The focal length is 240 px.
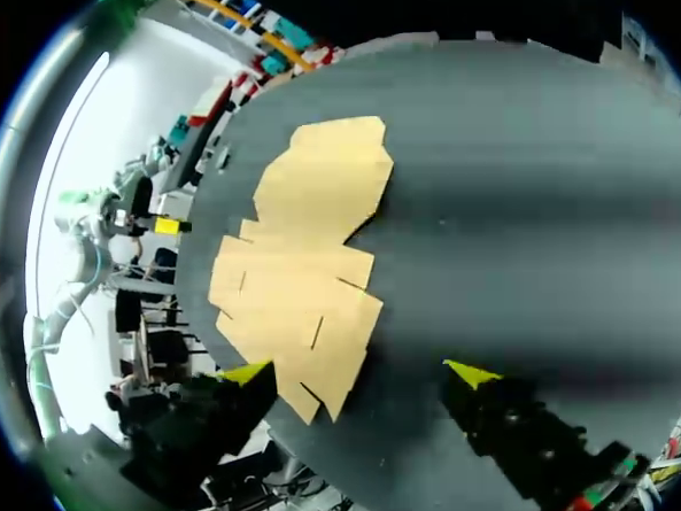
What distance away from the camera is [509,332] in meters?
0.156

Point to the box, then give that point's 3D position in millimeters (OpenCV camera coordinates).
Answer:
(306, 255), at (-44, 0, 308)

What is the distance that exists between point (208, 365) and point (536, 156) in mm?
2707

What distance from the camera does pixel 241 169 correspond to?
510 mm

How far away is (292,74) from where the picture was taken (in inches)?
83.00

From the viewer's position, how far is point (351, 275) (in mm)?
260

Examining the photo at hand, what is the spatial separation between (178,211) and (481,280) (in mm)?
2987

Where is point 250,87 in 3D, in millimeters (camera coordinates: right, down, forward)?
(-1328, -2449, 2695)

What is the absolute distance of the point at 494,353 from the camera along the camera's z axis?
159mm

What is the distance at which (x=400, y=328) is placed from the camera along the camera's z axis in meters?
0.215

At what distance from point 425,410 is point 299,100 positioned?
1.886 feet

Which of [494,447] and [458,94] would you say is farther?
[458,94]

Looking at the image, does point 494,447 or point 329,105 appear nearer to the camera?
point 494,447

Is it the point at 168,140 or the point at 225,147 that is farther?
the point at 168,140

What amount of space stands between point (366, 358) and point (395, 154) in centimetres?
23.1

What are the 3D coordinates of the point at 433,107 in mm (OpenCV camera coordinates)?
(112, -189, 244)

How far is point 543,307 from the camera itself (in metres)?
0.142

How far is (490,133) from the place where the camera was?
0.644 feet
